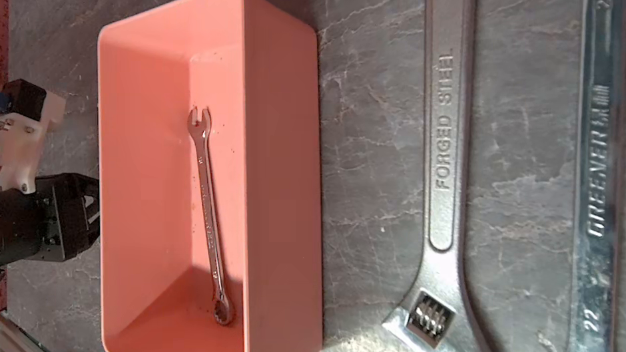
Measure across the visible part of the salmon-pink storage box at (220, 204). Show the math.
Actual size ≈ 16.7 cm
Opposite edges: (100, 206), (320, 203)
Size in the image = √((320 − 100)² + (206 − 203)²) = 220 px
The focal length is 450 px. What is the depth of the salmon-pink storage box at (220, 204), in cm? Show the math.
Distance = focal length × actual size / size in the image = 450 × 16.7 / 220 = 34.2 cm
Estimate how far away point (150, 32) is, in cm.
33.9
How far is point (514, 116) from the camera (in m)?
0.23
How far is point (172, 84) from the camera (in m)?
0.39
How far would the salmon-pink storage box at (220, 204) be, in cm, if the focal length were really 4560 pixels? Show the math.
Distance = focal length × actual size / size in the image = 4560 × 16.7 / 220 = 346.1 cm
